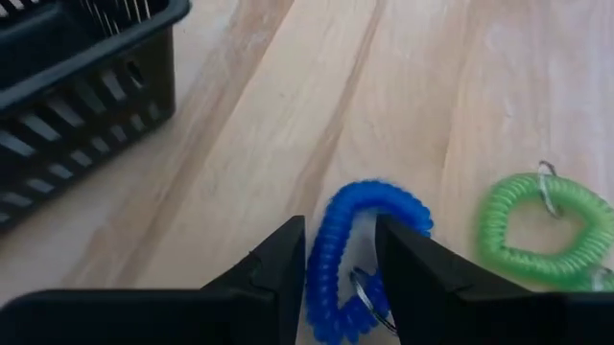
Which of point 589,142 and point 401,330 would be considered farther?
point 589,142

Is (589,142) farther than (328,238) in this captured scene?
Yes

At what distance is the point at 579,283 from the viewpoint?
10.5cm

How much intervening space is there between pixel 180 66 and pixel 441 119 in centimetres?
11.5

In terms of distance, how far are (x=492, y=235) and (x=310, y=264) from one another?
67 millimetres

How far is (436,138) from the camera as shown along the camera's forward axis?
13.1cm

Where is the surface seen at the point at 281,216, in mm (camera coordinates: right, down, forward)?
(-10, 15, 112)

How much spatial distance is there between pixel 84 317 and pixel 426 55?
0.159 m

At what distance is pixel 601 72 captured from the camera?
15.7 centimetres

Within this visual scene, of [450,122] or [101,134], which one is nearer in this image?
[101,134]

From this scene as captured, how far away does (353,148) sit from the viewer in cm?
12.5

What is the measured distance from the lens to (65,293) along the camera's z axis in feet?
0.120

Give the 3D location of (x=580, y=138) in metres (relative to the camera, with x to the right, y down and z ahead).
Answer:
(0.123, -0.016, 0.139)

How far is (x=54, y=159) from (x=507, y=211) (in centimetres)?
15.7

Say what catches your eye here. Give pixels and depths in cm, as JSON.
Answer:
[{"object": "black basket", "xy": [78, 67], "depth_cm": 7.4}, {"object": "blue spring keychain", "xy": [360, 251], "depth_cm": 10.9}, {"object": "green spring keychain", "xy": [542, 228], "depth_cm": 11.8}]

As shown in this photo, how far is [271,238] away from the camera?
0.279 feet

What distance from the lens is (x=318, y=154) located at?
12.3 cm

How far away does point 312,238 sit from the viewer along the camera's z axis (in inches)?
4.30
